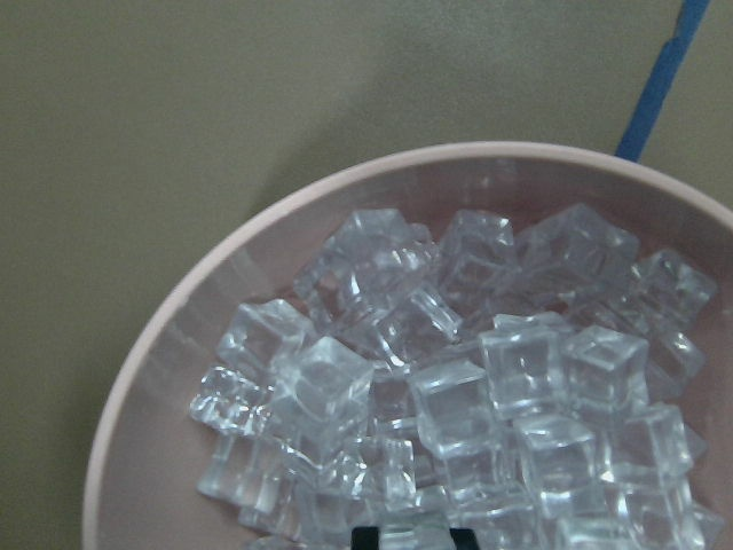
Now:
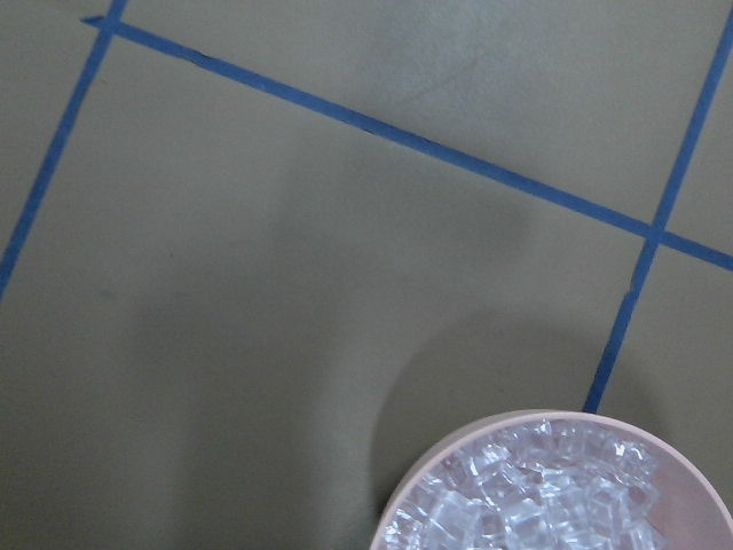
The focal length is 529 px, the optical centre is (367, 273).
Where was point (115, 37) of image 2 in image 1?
out of view
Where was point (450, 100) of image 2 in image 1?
out of view
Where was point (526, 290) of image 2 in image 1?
[494, 26]
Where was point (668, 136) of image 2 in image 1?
out of view
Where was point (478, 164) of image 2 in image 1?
out of view
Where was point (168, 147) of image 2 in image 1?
out of view
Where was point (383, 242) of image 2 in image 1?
out of view
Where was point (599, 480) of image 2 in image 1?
[593, 325]
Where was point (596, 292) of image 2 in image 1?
[614, 36]
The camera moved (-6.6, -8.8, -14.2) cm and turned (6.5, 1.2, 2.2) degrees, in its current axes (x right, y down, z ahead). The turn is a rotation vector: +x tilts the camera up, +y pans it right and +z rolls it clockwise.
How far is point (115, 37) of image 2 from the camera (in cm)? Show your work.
Match in image 1: out of view, so can't triangulate
Estimated depth ≈ 36.0 cm
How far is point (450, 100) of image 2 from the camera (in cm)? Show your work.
Match in image 1: out of view, so can't triangulate
Estimated depth ≈ 36.5 cm
